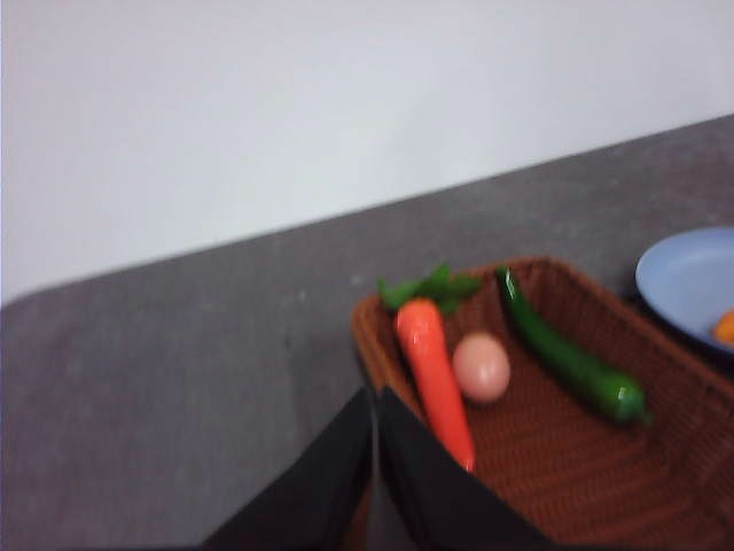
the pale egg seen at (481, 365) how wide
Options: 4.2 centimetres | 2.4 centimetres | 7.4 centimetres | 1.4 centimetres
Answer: 4.2 centimetres
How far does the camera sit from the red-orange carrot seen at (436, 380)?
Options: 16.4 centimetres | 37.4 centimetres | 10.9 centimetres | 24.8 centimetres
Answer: 37.4 centimetres
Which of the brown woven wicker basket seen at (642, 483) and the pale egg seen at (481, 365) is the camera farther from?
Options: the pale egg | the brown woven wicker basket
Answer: the pale egg
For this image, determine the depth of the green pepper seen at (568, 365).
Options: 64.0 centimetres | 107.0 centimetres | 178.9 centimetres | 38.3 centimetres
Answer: 38.3 centimetres
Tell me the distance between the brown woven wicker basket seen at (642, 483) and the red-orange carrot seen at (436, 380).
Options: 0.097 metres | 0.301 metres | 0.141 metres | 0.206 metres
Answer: 0.141 metres
